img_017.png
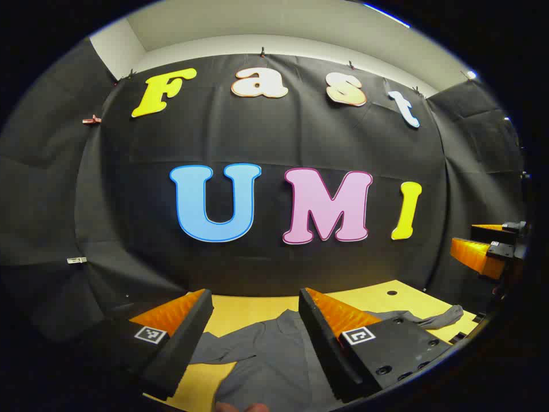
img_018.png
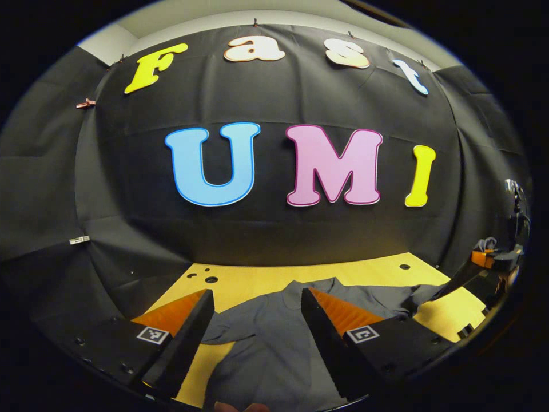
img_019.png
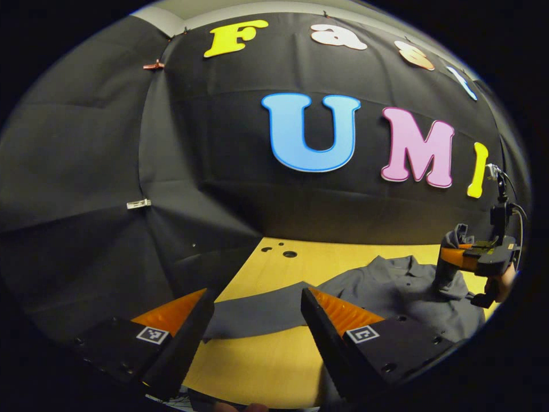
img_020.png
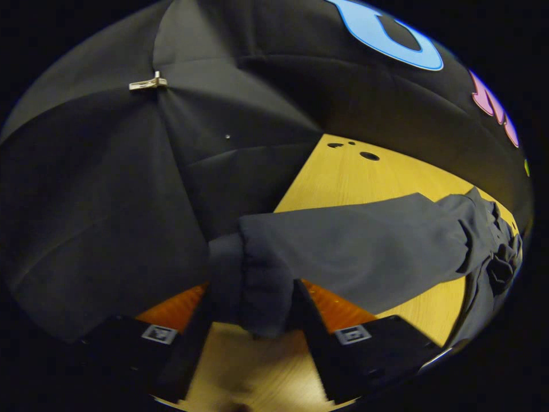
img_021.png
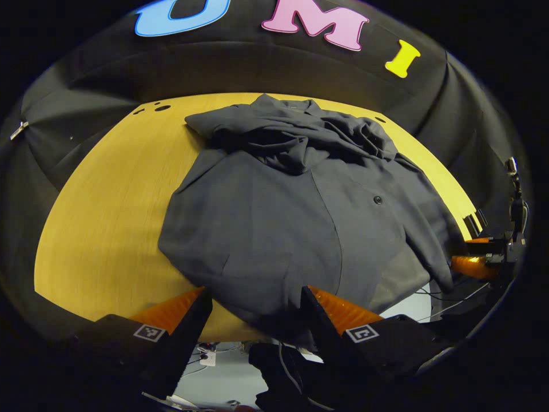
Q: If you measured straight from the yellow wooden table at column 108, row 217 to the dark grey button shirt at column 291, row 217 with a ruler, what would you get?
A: about 24.2 centimetres
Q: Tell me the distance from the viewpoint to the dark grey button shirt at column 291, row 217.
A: about 20.5 centimetres
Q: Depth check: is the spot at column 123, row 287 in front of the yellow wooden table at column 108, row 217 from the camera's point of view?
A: yes
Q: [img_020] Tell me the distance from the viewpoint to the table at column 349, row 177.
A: about 32.3 centimetres
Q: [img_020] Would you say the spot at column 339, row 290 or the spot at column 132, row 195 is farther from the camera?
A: the spot at column 132, row 195
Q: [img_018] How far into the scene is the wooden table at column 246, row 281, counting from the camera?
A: about 63.0 centimetres
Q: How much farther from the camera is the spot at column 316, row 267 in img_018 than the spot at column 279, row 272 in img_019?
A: 20.4 centimetres
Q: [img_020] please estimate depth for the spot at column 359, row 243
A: about 18.2 centimetres
